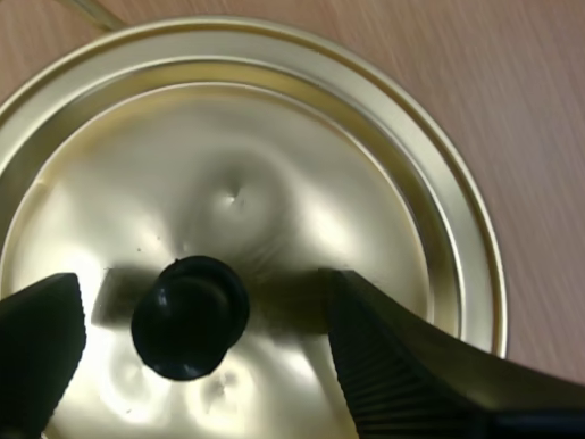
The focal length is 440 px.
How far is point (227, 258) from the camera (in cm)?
13.9
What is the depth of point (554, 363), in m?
0.189
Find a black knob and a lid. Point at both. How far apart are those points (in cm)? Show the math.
Black knob: at (191, 316), depth ≈ 11.2 cm
Lid: at (239, 142), depth ≈ 13.9 cm
Offset in the image plane ≈ 4.7 cm
Depth offset = 13.9 - 11.2 = 2.7 cm
Total distance = sqrt(offset in the image plane^2 + depth offset^2) = sqrt(4.7^2 + 2.7^2) = 5.4 cm
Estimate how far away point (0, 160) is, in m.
0.136
